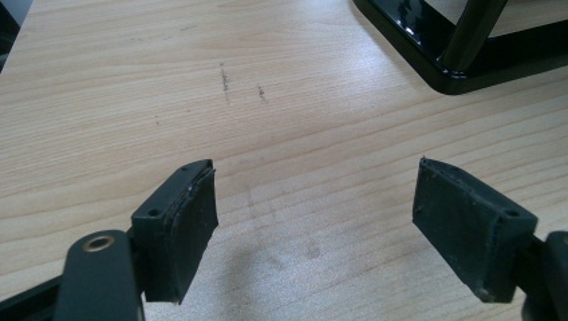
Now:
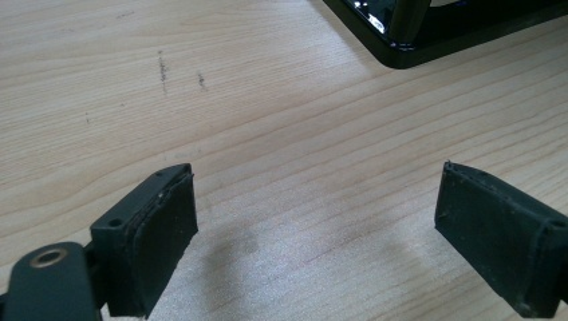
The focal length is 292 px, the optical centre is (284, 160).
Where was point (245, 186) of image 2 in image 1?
[306, 195]
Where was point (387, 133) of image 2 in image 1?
[440, 154]
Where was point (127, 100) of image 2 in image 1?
[193, 107]
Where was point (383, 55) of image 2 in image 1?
[435, 81]
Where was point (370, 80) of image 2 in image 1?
[422, 104]
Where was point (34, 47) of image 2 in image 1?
[108, 53]
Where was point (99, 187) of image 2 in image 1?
hidden
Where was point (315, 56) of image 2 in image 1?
[368, 78]
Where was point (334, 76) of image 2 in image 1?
[387, 98]
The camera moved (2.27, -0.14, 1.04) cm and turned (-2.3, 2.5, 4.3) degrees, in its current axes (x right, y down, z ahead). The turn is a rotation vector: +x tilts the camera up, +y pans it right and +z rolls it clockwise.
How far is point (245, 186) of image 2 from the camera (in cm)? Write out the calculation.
Match in image 1: (306, 195)
Lens distortion: small
Corrected for the turn = (306, 195) rotated by (2.3, -2.5, -4.3) degrees = (295, 182)
Disparity in x = 295 − 245 = 50 px
Pixels from centre = 295 − 284 = 11 px
Depth = (focal length × move right − pixels from centre × move ahead) / disparity = (292 × 2.27 − 11 × 1.04) / 50 = (662.84 − 11.44) / 50 = 651.4 / 50 = 13.0 cm
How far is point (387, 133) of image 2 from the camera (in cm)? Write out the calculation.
Match in image 1: (440, 154)
Lens distortion: small
Corrected for the turn = (440, 154) rotated by (2.3, -2.5, -4.3) degrees = (423, 132)
Disparity in x = 423 − 387 = 36 px
Pixels from centre = 423 − 284 = 139 px
Depth = (focal length × move right − pixels from centre × move ahead) / disparity = (292 × 2.27 − 139 × 1.04) / 36 = (662.84 − 144.56) / 36 = 518.28 / 36 = 14.4 cm
